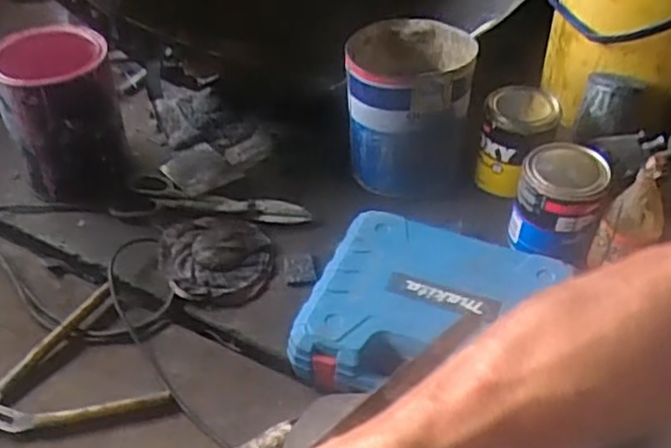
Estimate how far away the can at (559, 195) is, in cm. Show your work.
Edges: (576, 143), (546, 256)
True size ≈ 14.8 cm
Size in pixels = sqrt((576 - 546)^2 + (256 - 143)^2) = 117 px
Focal length ≈ 680 px
Depth = focal length * true size / size in pixels = 680 * 14.8 / 117 = 86.0 cm
